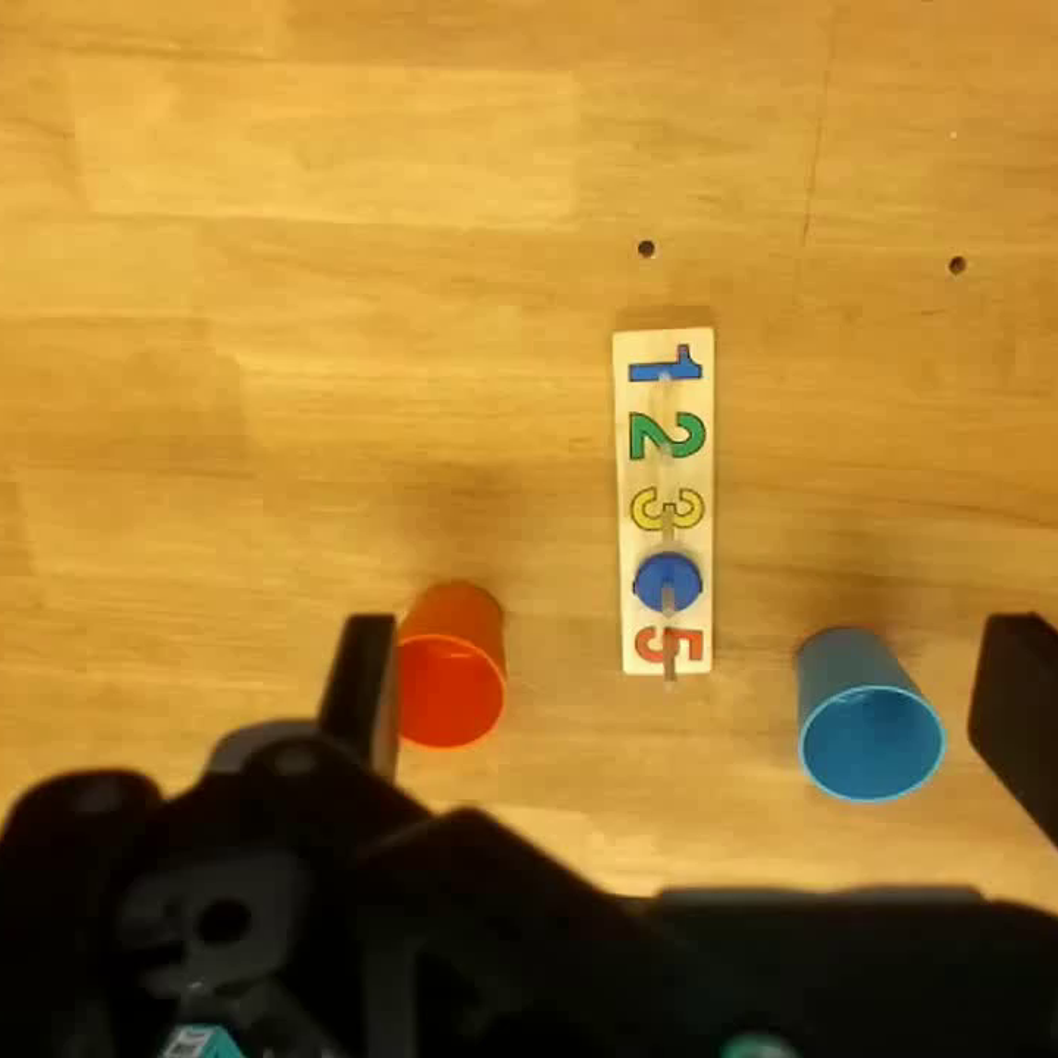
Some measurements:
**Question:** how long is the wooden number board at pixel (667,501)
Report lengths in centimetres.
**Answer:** approx. 21.2 centimetres

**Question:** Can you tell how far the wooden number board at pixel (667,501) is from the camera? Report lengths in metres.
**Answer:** approx. 0.620 metres

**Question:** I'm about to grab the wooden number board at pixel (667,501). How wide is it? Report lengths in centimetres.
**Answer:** approx. 5.8 centimetres

